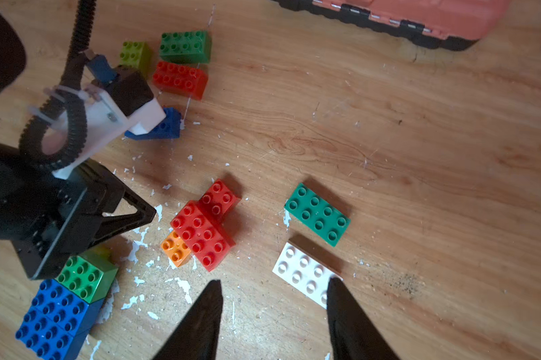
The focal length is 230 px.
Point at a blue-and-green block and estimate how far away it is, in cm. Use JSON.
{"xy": [61, 311], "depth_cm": 23.7}
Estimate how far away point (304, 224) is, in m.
0.238
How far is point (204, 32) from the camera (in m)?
0.303
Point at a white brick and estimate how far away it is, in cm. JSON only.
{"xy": [303, 272], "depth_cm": 22.8}
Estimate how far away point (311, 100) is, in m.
0.284
